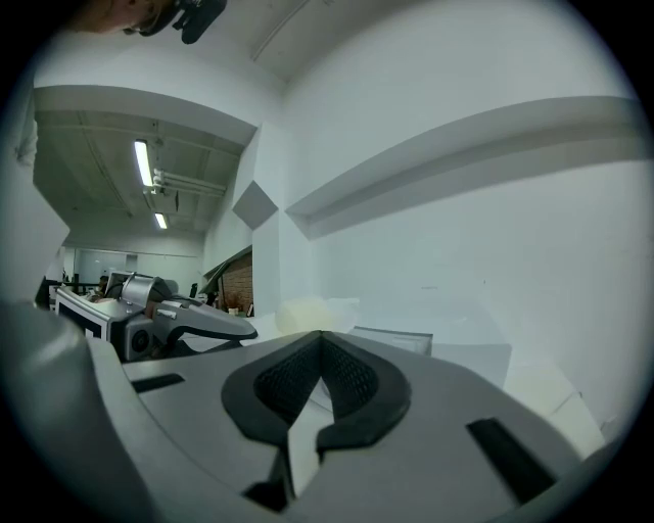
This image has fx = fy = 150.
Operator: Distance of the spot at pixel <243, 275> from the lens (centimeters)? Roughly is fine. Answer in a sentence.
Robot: The range from the camera to the spot at pixel <243, 275> is 179 cm.
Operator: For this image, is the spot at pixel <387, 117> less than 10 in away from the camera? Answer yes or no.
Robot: No.
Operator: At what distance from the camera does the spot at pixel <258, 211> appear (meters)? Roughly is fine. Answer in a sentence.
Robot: From the lens, the spot at pixel <258, 211> is about 0.88 m away.
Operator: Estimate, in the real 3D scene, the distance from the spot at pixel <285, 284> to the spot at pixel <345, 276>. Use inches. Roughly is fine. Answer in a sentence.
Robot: Going straight from the spot at pixel <285, 284> to the spot at pixel <345, 276> covers 12 in.
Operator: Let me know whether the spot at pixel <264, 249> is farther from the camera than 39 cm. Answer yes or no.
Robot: Yes.
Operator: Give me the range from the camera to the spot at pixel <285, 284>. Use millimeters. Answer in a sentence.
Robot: In camera coordinates, the spot at pixel <285, 284> has a depth of 747 mm.
